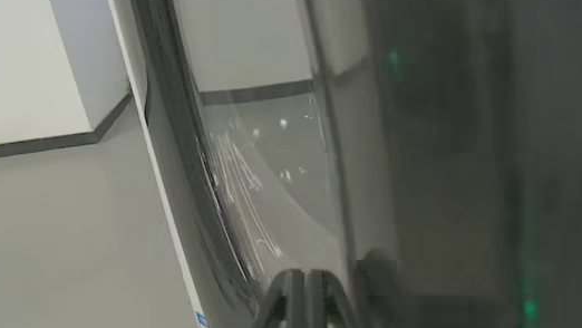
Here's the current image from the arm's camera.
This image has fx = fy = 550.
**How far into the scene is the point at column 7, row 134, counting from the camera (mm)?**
about 1451 mm

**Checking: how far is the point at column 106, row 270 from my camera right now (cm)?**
about 94.3 cm

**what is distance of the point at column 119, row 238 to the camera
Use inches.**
about 41.6 in

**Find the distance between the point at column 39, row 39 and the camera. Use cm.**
about 136.5 cm

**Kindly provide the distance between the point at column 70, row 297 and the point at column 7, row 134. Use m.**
about 0.755 m

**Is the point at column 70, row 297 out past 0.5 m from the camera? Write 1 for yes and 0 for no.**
1

